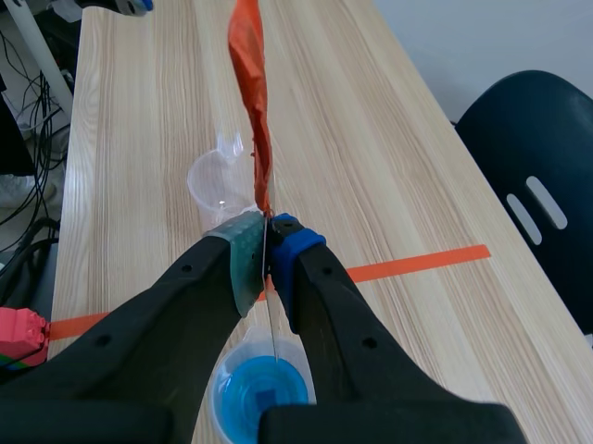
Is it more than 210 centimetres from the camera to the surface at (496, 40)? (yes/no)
No
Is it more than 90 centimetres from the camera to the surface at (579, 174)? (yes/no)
No
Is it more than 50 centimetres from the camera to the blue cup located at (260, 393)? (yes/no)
No
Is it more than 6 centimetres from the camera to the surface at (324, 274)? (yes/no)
Yes
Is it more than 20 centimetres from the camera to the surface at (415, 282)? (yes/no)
Yes
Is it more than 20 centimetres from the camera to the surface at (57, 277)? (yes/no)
Yes
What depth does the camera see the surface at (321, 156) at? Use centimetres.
55.1 centimetres
